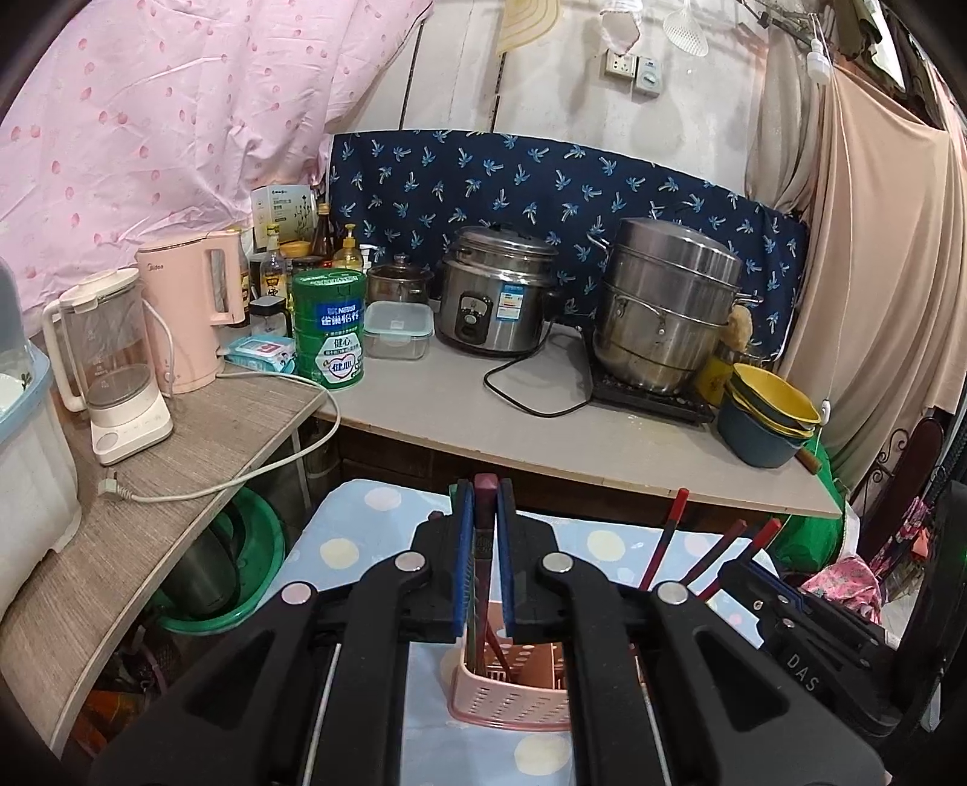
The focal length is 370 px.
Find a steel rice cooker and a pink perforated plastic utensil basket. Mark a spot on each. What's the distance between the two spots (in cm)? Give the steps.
Steel rice cooker: at (493, 297), depth ≈ 73.1 cm
Pink perforated plastic utensil basket: at (514, 690), depth ≈ 17.1 cm
Gap in the image plane ≈ 37.1 cm
Depth gap = 73.1 − 17.1 = 56.0 cm
Distance = √(gap in the image plane² + depth gap²) = √(37.1² + 56.0²) = 67.2 cm
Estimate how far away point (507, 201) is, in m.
0.90
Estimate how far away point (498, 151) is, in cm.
83.2
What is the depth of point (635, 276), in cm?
62.3
